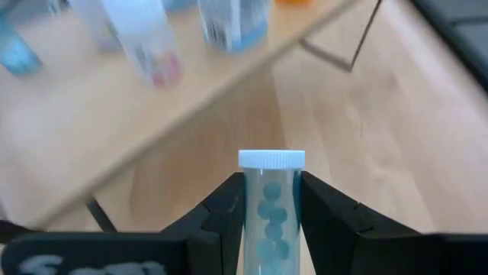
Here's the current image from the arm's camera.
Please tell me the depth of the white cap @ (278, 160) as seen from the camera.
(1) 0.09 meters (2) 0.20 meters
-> 1
